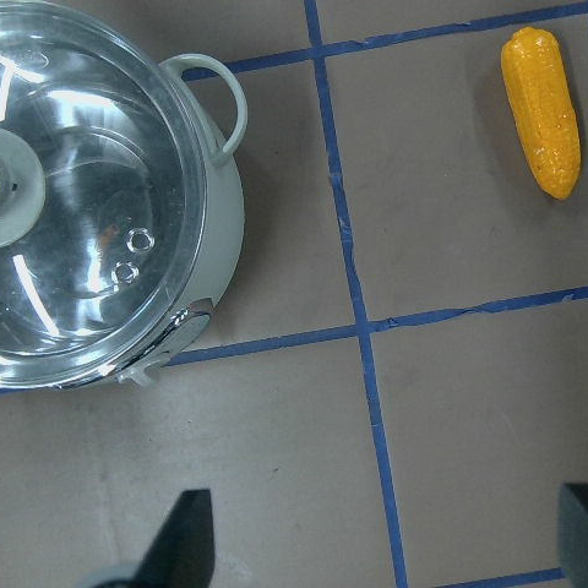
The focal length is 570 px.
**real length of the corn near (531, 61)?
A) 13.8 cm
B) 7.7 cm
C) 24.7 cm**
A

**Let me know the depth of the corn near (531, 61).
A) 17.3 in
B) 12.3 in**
A

